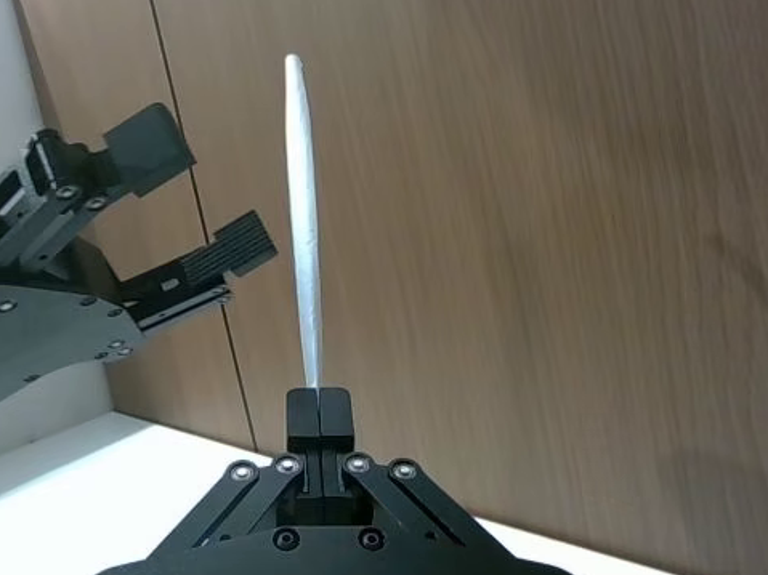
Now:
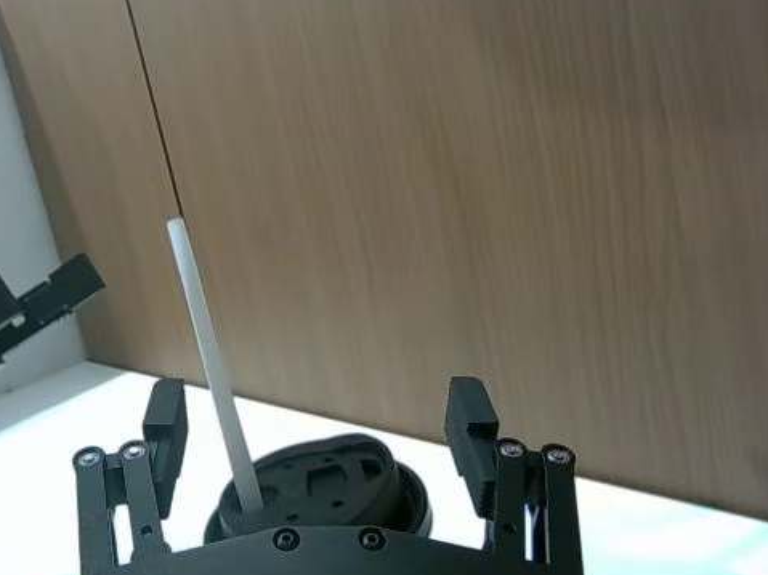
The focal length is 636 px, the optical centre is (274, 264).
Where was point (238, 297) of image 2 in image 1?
[269, 352]
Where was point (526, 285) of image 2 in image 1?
[585, 352]
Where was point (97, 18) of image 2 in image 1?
[132, 67]
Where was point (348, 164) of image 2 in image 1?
[388, 217]
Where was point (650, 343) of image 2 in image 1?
[730, 422]
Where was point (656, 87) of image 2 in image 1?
[733, 141]
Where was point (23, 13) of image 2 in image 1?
[60, 62]
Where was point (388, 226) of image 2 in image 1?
[431, 284]
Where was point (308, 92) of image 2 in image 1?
[346, 142]
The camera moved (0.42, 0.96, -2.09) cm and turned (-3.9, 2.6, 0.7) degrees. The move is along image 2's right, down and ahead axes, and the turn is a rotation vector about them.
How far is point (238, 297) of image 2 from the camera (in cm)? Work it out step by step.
Same point in image 1: (269, 352)
Lens distortion: small
Without the rotation = (269, 352) rotated by (3.9, -2.6, -0.7) degrees = (241, 309)
Parallax in y = 309 − 297 = 12 px
Pixels from centre = 309 − 264 = 45 px
Depth = (focal length × move down − pixels from centre × move ahead) / parallax = (636 × 0.96 − 45 × (-2.09)) / 12 = (610.56 − (-94.05)) / 12 = 704.61 / 12 = 58.7 cm
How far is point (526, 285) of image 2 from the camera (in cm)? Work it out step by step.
Same point in image 1: (585, 352)
Lens distortion: small
Without the rotation = (585, 352) rotated by (3.9, -2.6, -0.7) degrees = (549, 303)
Parallax in x = 549 − 526 = 23 px
Pixels from centre = 549 − 274 = 275 px
Depth = (focal length × move right − pixels from centre × move ahead) / parallax = (636 × 0.42 − 275 × (-2.09)) / 23 = (267.12 − (-574.75)) / 23 = 841.87 / 23 = 36.6 cm
